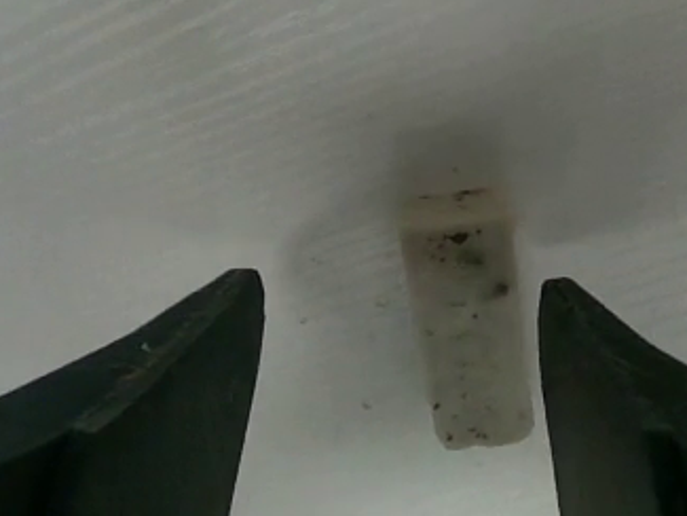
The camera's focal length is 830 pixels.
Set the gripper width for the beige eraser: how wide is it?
2.0 cm.
